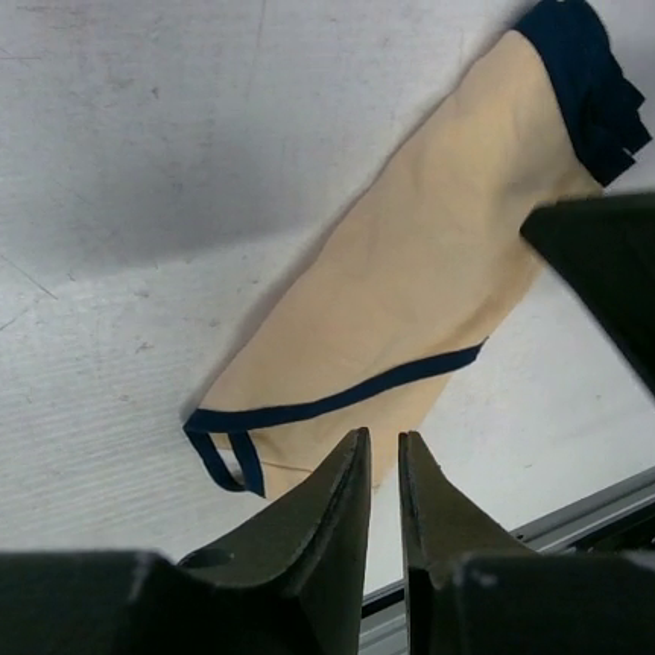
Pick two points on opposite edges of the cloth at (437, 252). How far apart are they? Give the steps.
True span ~ 21.5 cm
Endpoints: (250, 490), (607, 38)
Apparent span = sqrt((607 - 250)**2 + (490 - 38)**2) = 576 px
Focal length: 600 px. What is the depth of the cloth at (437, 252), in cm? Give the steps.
Depth = focal length * true span / apparent span = 600 * 21.5 / 576 = 22.4 cm
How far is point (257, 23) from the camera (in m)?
0.165
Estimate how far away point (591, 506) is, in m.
0.426
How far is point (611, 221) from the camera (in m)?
0.171
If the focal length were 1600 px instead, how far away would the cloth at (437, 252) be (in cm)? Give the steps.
Depth = focal length * true span / apparent span = 1600 * 21.5 / 576 = 59.7 cm
